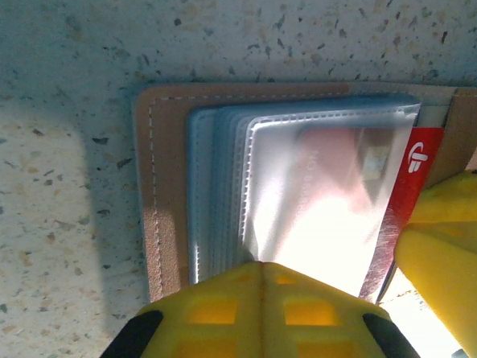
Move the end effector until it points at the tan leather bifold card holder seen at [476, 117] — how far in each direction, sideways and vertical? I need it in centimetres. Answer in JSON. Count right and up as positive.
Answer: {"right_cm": 7.9, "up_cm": 3.6}
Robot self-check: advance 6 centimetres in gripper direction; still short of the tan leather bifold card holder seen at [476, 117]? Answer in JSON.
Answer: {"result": false}
